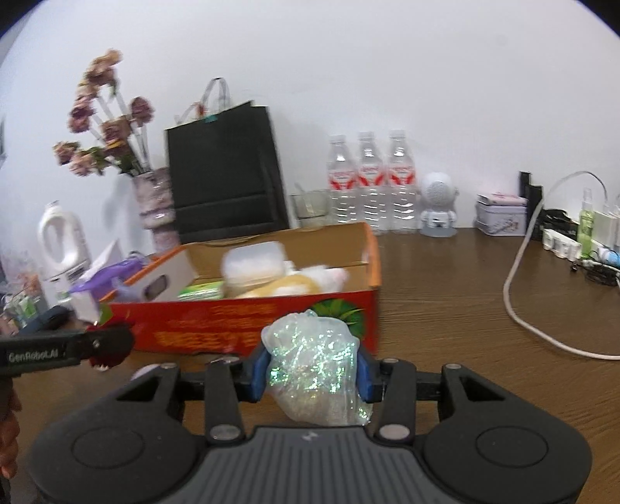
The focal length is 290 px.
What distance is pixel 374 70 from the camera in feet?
1.65

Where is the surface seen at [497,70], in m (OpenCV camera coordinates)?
(0.421, -0.472, 0.420)

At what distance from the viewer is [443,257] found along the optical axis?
17.77 inches

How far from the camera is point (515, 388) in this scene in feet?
0.59

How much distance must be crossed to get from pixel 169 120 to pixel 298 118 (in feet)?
1.25

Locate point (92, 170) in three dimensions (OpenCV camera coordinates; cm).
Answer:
(-56.3, -28.0, 54.2)

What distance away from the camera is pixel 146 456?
0.04m

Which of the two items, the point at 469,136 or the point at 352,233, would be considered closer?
the point at 352,233

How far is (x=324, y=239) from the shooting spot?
0.45m

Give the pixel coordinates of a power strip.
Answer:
(562, 240)

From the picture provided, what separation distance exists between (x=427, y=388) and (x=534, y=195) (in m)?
0.59

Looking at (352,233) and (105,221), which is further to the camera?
(105,221)

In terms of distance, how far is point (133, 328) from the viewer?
0.947 feet

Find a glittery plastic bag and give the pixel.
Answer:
(314, 365)

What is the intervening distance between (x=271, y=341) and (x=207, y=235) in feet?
1.84

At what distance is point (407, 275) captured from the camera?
41.2 cm

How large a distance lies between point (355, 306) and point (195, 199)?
51.9 cm

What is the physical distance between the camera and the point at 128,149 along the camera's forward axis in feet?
1.76

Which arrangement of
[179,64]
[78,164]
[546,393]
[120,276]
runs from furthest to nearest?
1. [179,64]
2. [78,164]
3. [120,276]
4. [546,393]
